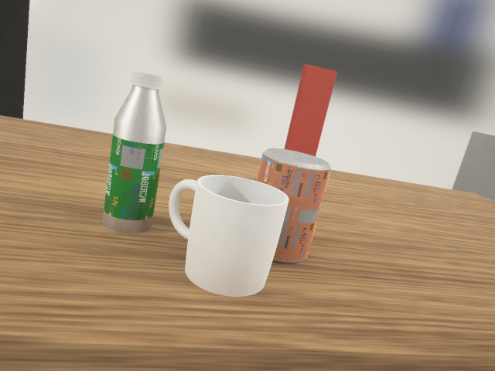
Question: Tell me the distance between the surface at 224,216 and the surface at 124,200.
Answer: 14 cm

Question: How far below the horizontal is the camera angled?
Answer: 15°

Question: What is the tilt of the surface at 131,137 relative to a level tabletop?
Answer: 90°

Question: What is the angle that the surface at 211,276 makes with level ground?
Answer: 86°

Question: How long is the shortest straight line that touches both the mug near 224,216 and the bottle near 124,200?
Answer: 3 cm

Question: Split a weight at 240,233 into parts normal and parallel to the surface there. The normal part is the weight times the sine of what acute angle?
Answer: 1°

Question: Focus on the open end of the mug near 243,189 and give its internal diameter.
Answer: 8 cm

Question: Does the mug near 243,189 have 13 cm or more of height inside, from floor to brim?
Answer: No

